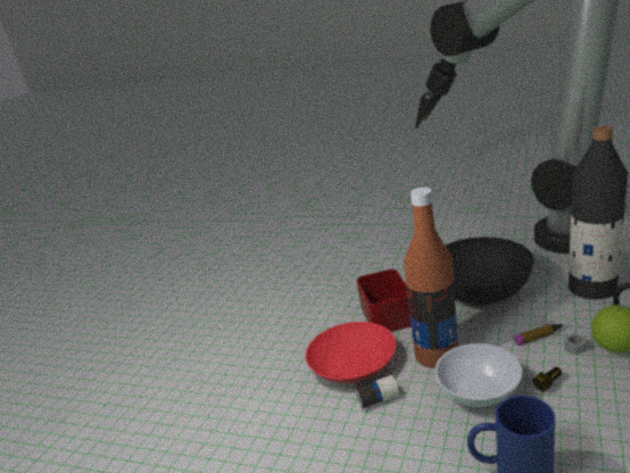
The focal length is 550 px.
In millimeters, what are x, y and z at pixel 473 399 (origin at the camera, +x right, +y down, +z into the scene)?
(224, 231, 752)

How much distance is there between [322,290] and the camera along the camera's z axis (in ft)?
3.901

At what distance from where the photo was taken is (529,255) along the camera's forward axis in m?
1.030

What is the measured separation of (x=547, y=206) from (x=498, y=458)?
0.640 meters

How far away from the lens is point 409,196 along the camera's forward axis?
5.190 feet

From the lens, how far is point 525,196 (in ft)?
4.724

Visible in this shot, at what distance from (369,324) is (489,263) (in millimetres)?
315

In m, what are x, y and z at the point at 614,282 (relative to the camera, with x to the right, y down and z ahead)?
(0.551, 0.084, 0.962)

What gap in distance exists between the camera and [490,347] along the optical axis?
0.849 metres

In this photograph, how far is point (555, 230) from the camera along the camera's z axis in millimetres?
1157

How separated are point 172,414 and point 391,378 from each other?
368mm

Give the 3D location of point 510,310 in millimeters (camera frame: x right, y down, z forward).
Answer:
(364, 139, 993)

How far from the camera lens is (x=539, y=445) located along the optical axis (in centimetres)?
60.9

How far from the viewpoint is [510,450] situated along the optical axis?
0.628 meters

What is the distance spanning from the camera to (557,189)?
3.588ft
